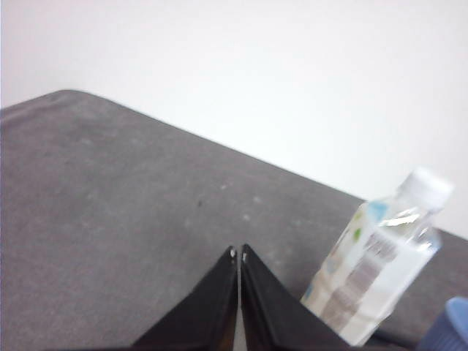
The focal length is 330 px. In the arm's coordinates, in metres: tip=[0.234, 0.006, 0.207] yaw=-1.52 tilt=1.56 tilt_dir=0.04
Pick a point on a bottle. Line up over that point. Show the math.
Bottle: pixel (387, 243)
Spot straight below the gripper: below the picture
Offset right in the picture ~ 0.118 m
Offset up in the picture ~ 0.101 m
Picture right, in the arm's axes = (cos(yaw), sin(yaw)) = (cos(-1.52), sin(-1.52)) = (0.051, -0.999)
Picture up, in the arm's axes = (-sin(yaw), cos(yaw)) = (0.999, 0.051)
Move = offset right * picture right + offset up * picture up = 0.118 * (0.051, -0.999) + 0.101 * (0.999, 0.051) = (0.107, -0.113) m
Target = tip + move = (0.234, 0.006) + (0.107, -0.113) = (0.341, -0.107) m
Distance to move = sqrt(0.107**2 + (-0.113)**2) = 0.156 m
Lined up before moving (within 0.02 m)? 0.156 >= 0.02, so no
